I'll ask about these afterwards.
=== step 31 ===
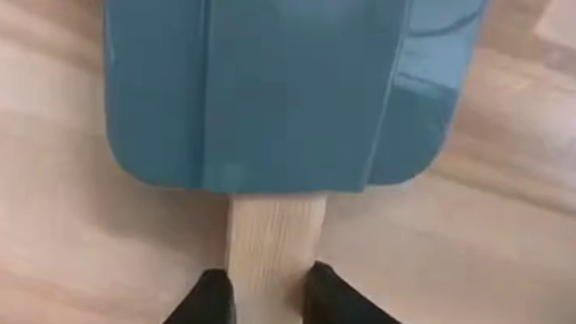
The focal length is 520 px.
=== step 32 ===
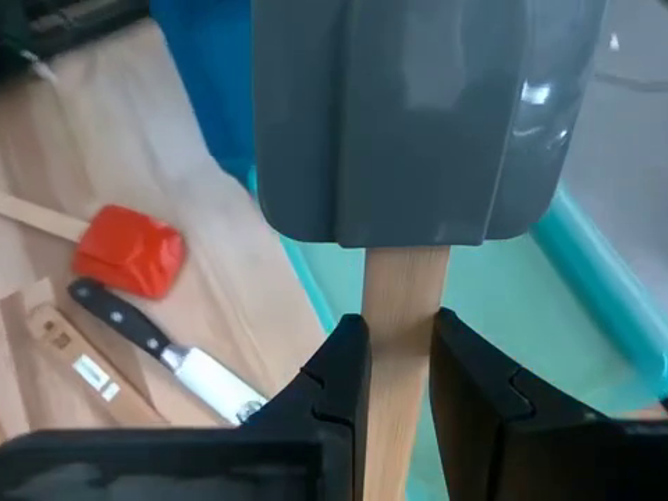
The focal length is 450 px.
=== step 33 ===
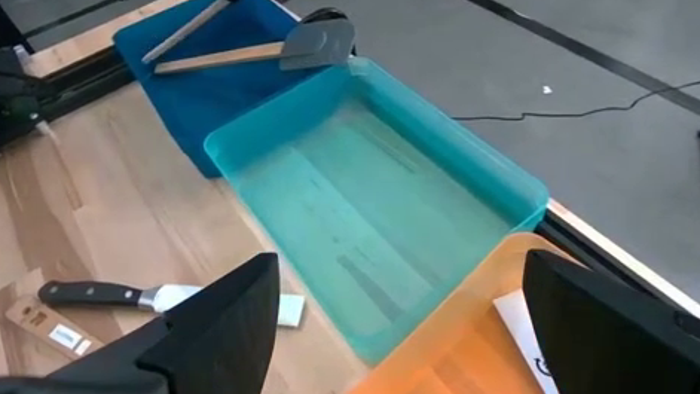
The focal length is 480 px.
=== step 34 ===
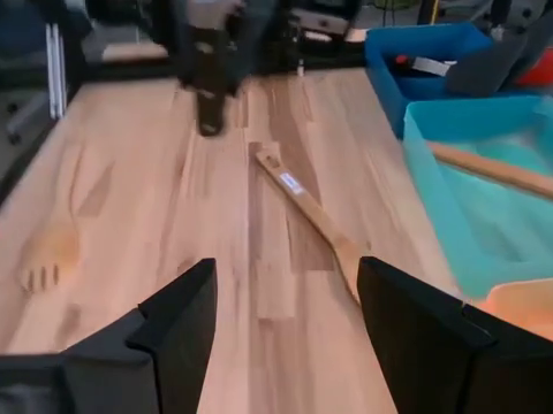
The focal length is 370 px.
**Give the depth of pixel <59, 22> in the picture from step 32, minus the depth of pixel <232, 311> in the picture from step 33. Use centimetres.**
37.8 centimeters

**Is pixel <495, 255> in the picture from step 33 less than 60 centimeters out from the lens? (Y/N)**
Y

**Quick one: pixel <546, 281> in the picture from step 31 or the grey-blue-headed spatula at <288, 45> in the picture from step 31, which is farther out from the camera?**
pixel <546, 281> in the picture from step 31

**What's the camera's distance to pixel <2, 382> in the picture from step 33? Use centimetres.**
about 3.6 centimeters

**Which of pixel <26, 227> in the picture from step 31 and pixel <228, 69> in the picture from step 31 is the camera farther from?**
pixel <26, 227> in the picture from step 31

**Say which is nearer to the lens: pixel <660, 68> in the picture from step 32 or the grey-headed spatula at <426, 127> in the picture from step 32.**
the grey-headed spatula at <426, 127> in the picture from step 32

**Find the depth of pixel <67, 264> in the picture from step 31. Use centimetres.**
about 11.1 centimeters

